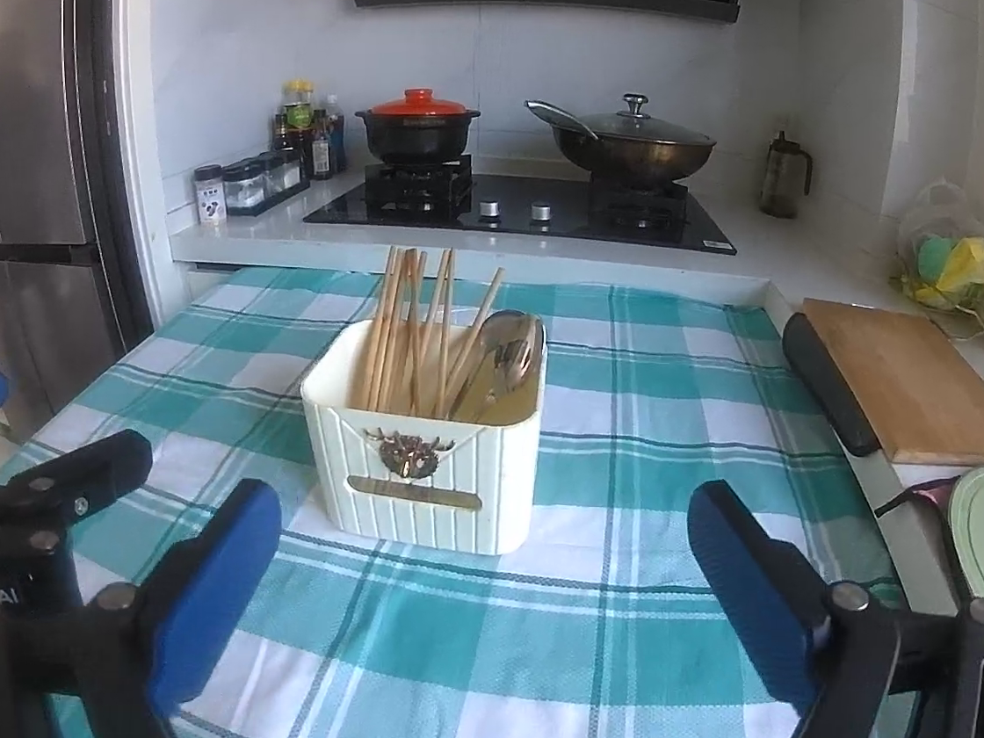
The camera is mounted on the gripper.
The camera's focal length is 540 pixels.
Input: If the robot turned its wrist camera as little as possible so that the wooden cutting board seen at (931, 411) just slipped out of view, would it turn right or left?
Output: left
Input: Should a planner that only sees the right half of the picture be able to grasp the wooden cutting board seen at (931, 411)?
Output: yes
